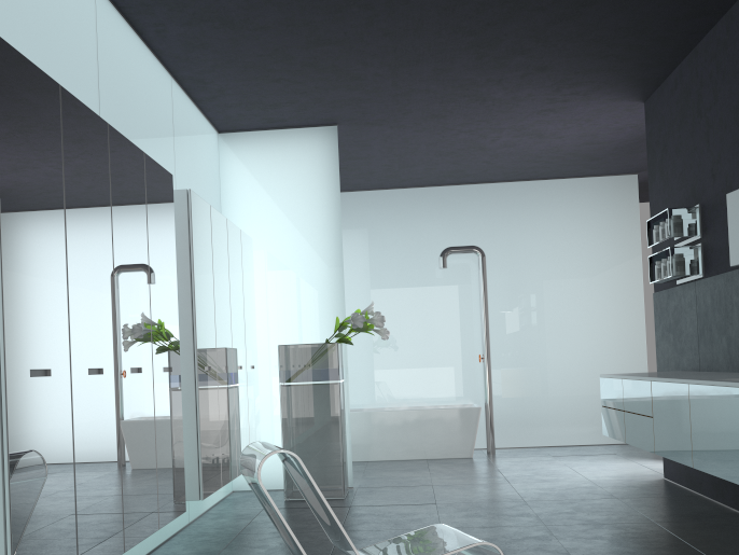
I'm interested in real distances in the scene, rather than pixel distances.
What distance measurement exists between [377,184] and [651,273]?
541cm

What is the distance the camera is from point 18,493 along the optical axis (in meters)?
3.49

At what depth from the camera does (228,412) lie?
7751 mm

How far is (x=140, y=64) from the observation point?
717 cm

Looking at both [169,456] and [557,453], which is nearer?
[169,456]

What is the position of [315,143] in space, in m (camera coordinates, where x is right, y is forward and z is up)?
(-0.57, 10.08, 1.39)

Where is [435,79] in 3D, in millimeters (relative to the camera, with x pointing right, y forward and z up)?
(585, 8719, 1762)

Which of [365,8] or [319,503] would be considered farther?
[365,8]

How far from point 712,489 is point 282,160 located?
206 inches

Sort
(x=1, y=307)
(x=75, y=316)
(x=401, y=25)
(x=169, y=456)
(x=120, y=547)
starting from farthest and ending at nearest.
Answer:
(x=401, y=25) → (x=169, y=456) → (x=120, y=547) → (x=75, y=316) → (x=1, y=307)

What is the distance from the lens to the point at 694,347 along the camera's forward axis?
8.44 m

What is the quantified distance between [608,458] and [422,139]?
4.47 metres

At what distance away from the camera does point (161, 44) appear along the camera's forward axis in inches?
291

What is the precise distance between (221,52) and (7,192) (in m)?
4.32

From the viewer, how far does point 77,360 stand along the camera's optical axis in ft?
13.9

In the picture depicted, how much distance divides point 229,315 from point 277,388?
2005mm

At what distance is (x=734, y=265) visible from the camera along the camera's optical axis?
709 centimetres

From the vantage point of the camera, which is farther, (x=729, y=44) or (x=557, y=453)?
(x=557, y=453)

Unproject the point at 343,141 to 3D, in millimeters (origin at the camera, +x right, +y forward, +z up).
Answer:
(-303, 10890, 1523)

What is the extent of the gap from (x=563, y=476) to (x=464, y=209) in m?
4.90

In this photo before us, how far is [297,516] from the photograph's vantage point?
800 cm

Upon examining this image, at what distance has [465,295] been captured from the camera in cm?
1371

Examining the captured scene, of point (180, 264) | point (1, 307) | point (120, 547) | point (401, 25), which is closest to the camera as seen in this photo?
point (1, 307)
